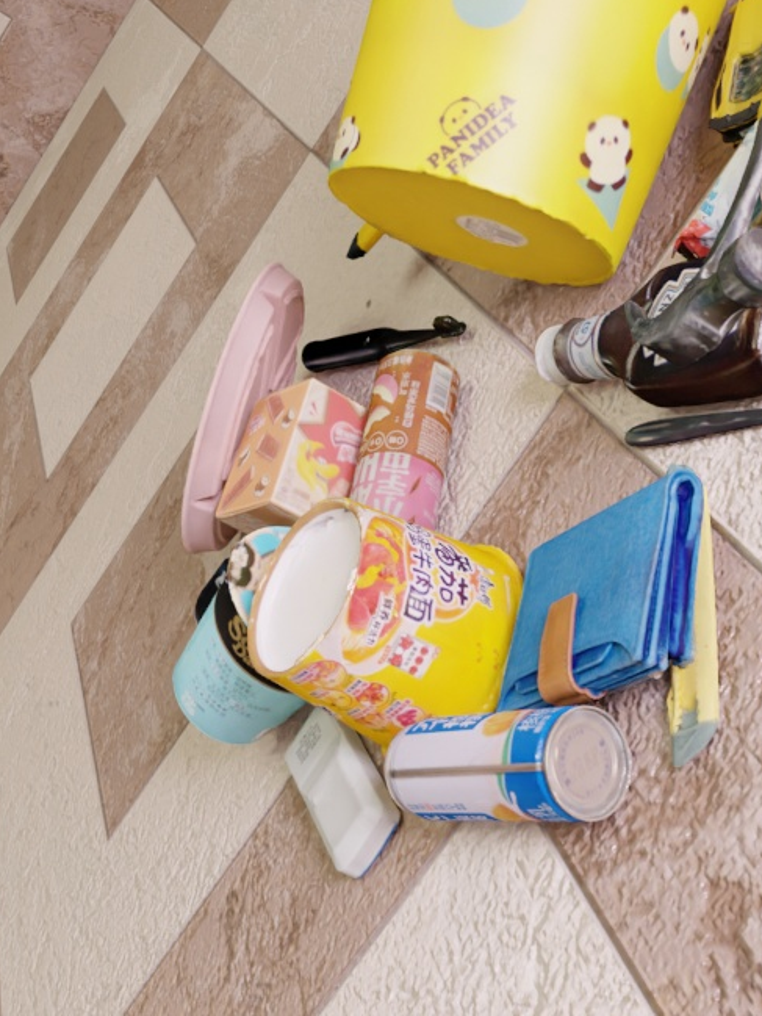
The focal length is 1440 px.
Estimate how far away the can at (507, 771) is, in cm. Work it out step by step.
Edge pixels: (384, 763), (631, 763)
Real span parallel to the image plane ≈ 12.2 cm
Span in pixels = 631 − 384 = 247 px
Distance from the camera = focal length × real span / span in pixels = 1440 × 12.2 / 247 = 71.1 cm
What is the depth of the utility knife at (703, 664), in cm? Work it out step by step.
Edge pixels: (705, 509), (703, 751)
Real span parallel to the image plane ≈ 11.6 cm
Span in pixels = √((705 − 703)² + (751 − 509)²) = 242 px
Distance from the camera = focal length × real span / span in pixels = 1440 × 11.6 / 242 = 69.0 cm
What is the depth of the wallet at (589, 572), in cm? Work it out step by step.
Edge pixels: (690, 470), (499, 708)
Real span parallel to the image plane ≈ 15.1 cm
Span in pixels = √((690 − 499)² + (708 − 470)²) = 305 px
Distance from the camera = focal length × real span / span in pixels = 1440 × 15.1 / 305 = 71.3 cm
